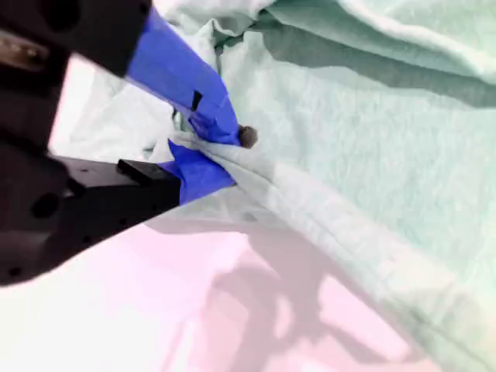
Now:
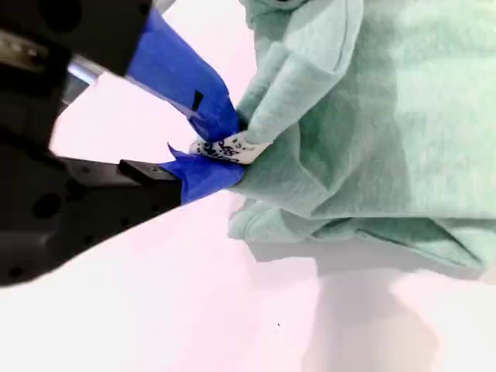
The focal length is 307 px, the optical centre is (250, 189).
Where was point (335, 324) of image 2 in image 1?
[193, 221]
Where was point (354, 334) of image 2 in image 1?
[204, 230]
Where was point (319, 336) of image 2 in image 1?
[181, 227]
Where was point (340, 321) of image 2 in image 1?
[197, 220]
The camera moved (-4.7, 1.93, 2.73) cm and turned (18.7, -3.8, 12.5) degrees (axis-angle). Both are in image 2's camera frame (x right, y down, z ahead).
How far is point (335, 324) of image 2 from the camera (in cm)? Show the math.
In image 1: (193, 221)
Lens distortion: small
With the camera's turn undone = (193, 221) rotated by (-18.7, 3.8, -12.5) degrees = (230, 339)
Disparity in x = 230 - 335 = -105 px
Pixels from centre = 230 - 250 = -20 px
Depth = (focal length * move right - pixels from centre * move ahead) / disparity = (307 * (-4.7) - (-20) * 2.73) / (-105) = (-1442.9 - (-54.6)) / (-105) = -1388.3 / (-105) = 13.2 cm
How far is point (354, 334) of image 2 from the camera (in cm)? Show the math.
In image 1: (204, 230)
Lens distortion: small
With the camera's turn undone = (204, 230) rotated by (-18.7, 3.8, -12.5) degrees = (243, 347)
Disparity in x = 243 - 354 = -111 px
Pixels from centre = 243 - 250 = -7 px
Depth = (focal length * move right - pixels from centre * move ahead) / disparity = (307 * (-4.7) - (-7) * 2.73) / (-111) = (-1442.9 - (-19.11)) / (-111) = -1423.79 / (-111) = 12.8 cm
